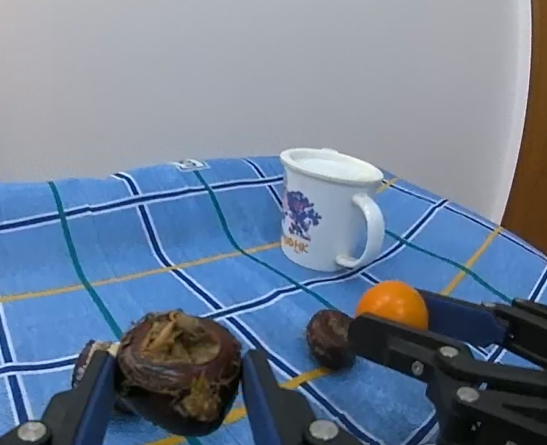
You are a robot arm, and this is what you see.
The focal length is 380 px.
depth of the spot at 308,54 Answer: 114.8 centimetres from the camera.
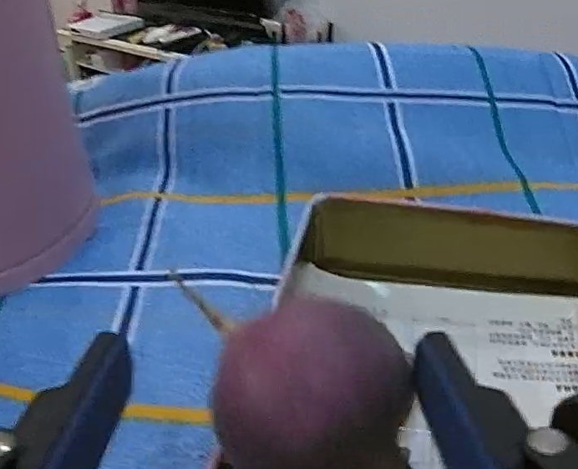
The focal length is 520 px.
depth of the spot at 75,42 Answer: 209.6 centimetres from the camera.
